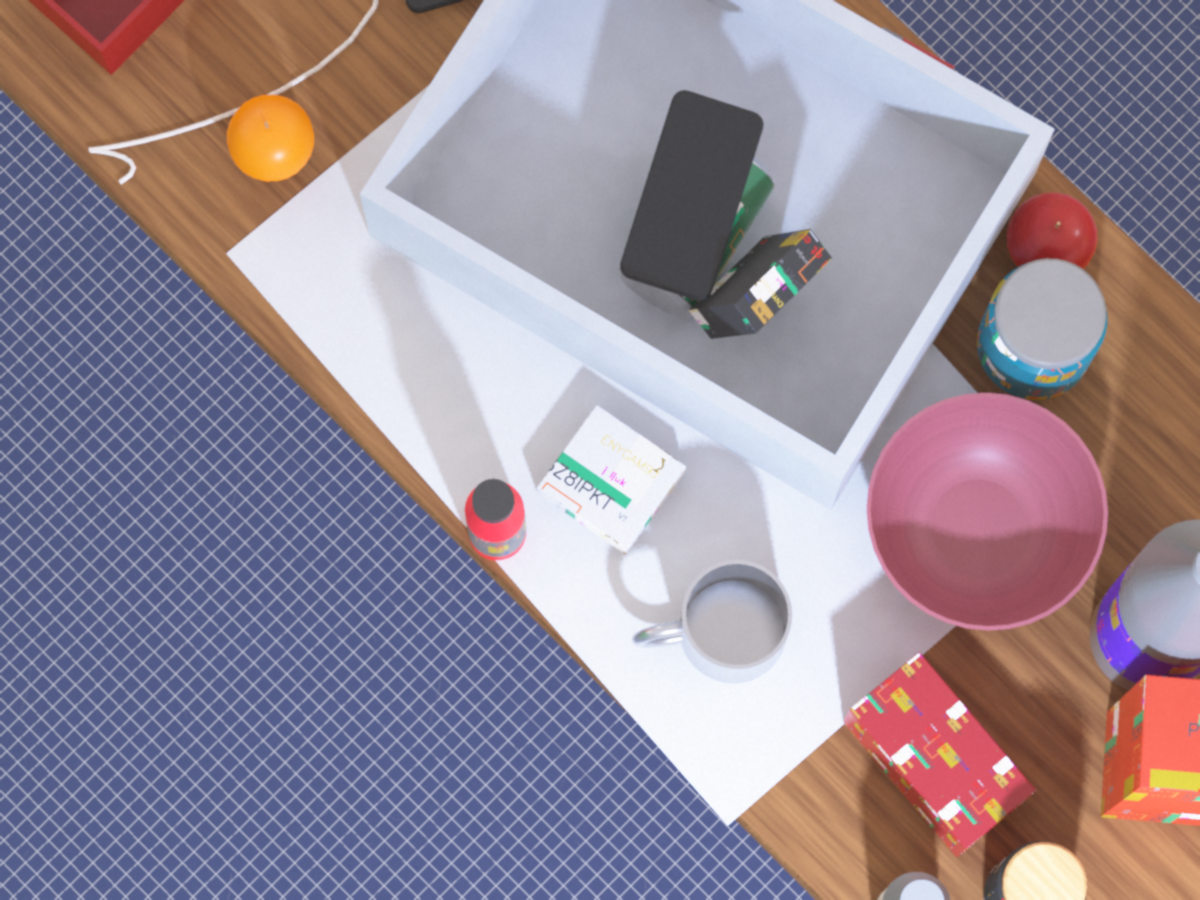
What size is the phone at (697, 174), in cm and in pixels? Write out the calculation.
Actual size ≈ 14.5 cm
Opposite edges: (662, 289), (721, 101)
Size in pixels = √((721 - 662)² + (289 - 101)²) = 197 px
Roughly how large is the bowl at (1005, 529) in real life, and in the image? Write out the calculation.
Actual size ≈ 17.2 cm
Opposite edges: (902, 426), (1072, 596)
Size in pixels = √((1072 - 902)² + (596 - 426)²) = 240 px
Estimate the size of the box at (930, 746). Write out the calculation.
Actual size ≈ 12.8 cm
Opposite edges: (879, 684), (996, 824)
Size in pixels = √((996 - 879)² + (824 - 684)²) = 182 px
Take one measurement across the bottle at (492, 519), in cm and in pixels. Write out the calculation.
Actual size ≈ 4.2 cm
Opposite edges: (466, 522), (524, 516)
Size in pixels = √((524 - 466)² + (522 - 516)²) = 58 px
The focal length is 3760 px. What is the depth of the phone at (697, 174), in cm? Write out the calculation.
Distance from the camera = focal length × actual size / size in pixels = 3760 × 14.5 / 197 = 276.8 cm
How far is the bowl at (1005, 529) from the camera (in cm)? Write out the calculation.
Distance from the camera = focal length × actual size / size in pixels = 3760 × 17.2 / 240 = 269.5 cm
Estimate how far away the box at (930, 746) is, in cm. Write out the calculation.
Distance from the camera = focal length × actual size / size in pixels = 3760 × 12.8 / 182 = 264.4 cm
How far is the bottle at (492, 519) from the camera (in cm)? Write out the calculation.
Distance from the camera = focal length × actual size / size in pixels = 3760 × 4.2 / 58 = 272.3 cm
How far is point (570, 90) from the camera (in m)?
2.82
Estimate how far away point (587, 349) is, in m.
2.73
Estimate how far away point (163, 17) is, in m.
2.83
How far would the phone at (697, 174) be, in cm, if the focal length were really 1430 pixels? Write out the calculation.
Distance from the camera = focal length × actual size / size in pixels = 1430 × 14.5 / 197 = 105.3 cm
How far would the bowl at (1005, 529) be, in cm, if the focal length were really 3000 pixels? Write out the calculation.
Distance from the camera = focal length × actual size / size in pixels = 3000 × 17.2 / 240 = 215.0 cm
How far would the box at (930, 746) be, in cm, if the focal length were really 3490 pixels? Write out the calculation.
Distance from the camera = focal length × actual size / size in pixels = 3490 × 12.8 / 182 = 245.5 cm
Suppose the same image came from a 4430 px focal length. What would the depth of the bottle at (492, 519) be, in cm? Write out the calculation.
Distance from the camera = focal length × actual size / size in pixels = 4430 × 4.2 / 58 = 320.8 cm
